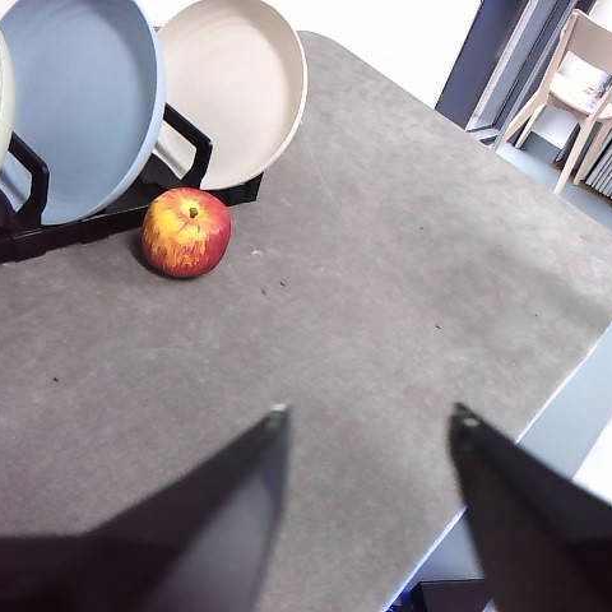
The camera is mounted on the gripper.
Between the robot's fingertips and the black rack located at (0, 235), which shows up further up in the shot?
In the shot, the black rack located at (0, 235) appears further up.
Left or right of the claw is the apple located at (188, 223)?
Left, I think.
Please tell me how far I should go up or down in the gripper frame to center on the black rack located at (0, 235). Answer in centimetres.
It's 3.3 centimetres down.
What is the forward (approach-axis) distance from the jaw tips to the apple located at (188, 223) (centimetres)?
Something like 35.0 centimetres.
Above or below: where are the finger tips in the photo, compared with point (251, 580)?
In the photo, the finger tips are above point (251, 580).
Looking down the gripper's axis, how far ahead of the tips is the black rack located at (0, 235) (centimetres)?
About 32.2 centimetres.
